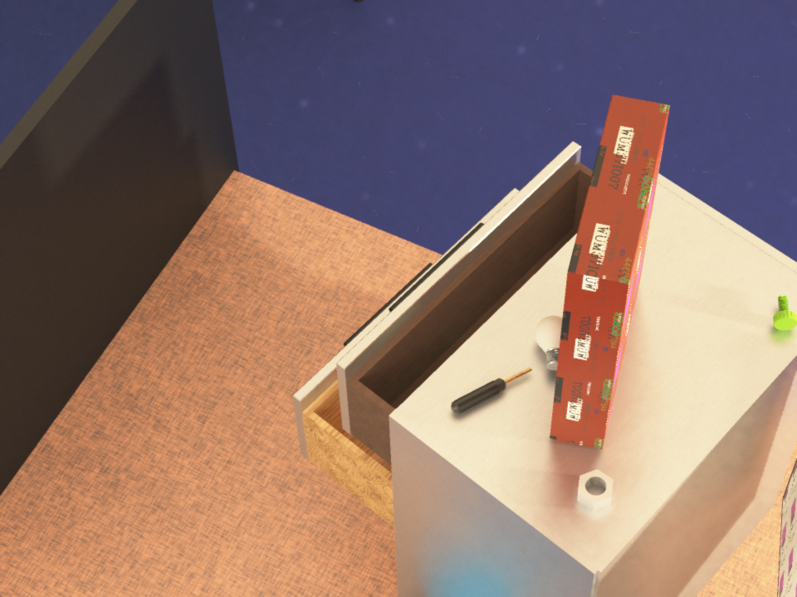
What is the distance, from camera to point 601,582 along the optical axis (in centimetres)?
164.6

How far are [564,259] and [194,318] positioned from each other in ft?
2.295

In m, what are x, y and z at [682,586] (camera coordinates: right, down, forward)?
(0.330, 0.335, 1.998)

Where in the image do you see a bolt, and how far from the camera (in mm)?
[784,315], 1747 mm

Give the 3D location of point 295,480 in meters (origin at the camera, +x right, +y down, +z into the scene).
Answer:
(-0.132, 0.233, 2.207)

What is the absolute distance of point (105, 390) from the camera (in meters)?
2.288

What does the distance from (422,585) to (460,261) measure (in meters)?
0.403

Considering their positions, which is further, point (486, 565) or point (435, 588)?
point (435, 588)

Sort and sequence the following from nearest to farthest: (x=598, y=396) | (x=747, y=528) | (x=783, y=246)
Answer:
(x=598, y=396)
(x=747, y=528)
(x=783, y=246)

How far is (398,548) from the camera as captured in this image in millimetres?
1963

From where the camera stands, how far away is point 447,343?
6.320 feet

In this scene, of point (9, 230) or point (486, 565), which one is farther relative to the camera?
point (9, 230)

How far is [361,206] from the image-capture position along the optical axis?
341.7cm

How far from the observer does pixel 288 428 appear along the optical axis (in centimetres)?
225.0

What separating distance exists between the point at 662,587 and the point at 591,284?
0.561 meters

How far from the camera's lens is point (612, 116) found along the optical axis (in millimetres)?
1552

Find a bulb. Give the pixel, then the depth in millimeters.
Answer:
(550, 338), 1728 millimeters

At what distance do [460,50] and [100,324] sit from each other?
1.564m

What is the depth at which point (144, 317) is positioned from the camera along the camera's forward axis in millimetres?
2351
